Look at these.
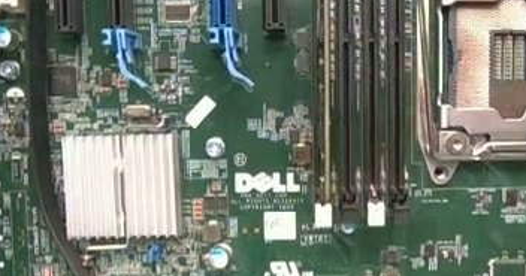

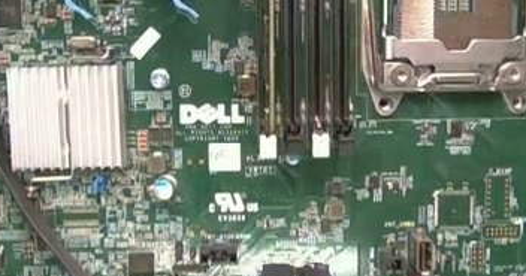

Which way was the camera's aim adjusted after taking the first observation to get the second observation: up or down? Down
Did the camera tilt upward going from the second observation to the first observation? Yes
